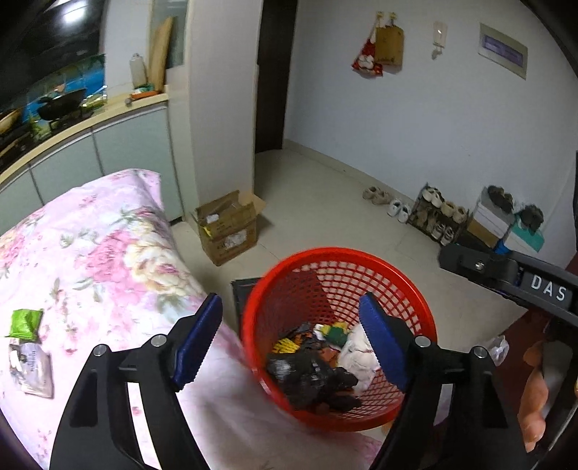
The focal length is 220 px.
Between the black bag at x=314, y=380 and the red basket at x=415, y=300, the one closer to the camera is the black bag.
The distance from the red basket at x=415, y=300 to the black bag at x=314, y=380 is 0.5 feet.
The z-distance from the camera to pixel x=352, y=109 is 5.2 feet.
